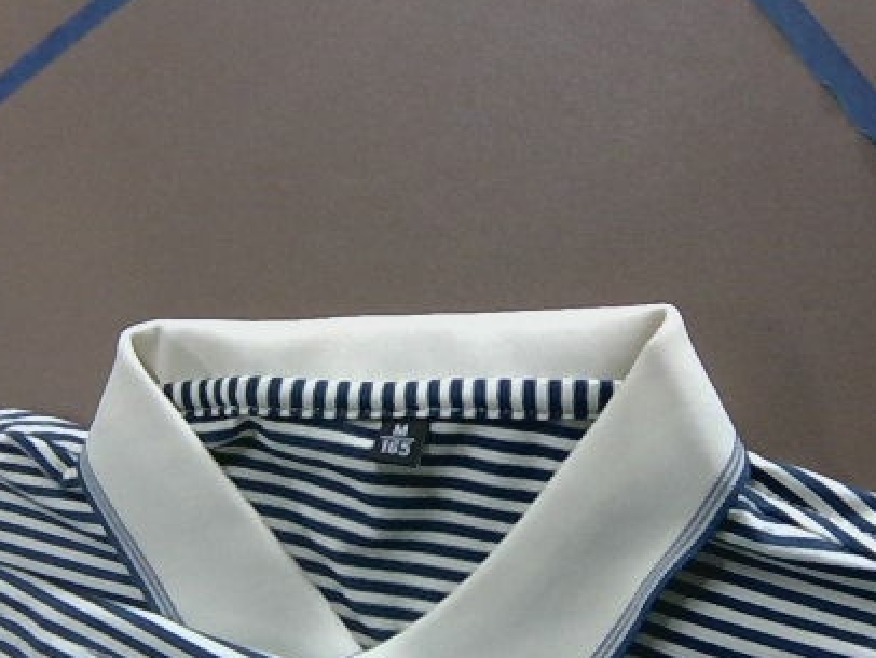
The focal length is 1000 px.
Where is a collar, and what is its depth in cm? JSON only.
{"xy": [518, 643], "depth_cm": 24.2}
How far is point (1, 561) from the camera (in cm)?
29.2
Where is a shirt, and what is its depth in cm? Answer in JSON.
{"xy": [385, 596], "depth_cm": 26.2}
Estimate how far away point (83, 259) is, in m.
0.32
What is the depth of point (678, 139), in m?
0.27
